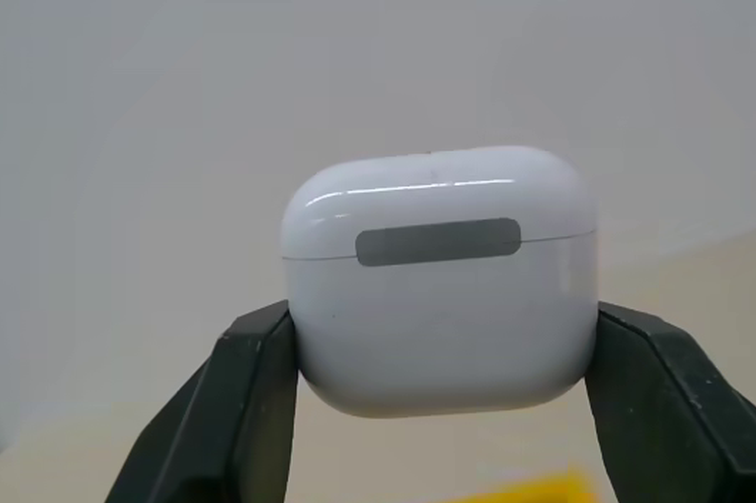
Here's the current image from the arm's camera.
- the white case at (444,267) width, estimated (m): 0.047
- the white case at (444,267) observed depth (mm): 85
